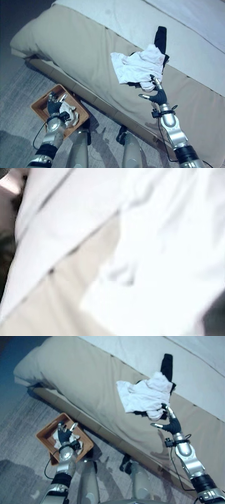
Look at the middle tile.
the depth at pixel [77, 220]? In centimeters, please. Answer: ~65.2 cm.
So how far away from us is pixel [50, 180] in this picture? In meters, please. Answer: ~0.921 m.
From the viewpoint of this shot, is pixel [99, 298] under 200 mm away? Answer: No.
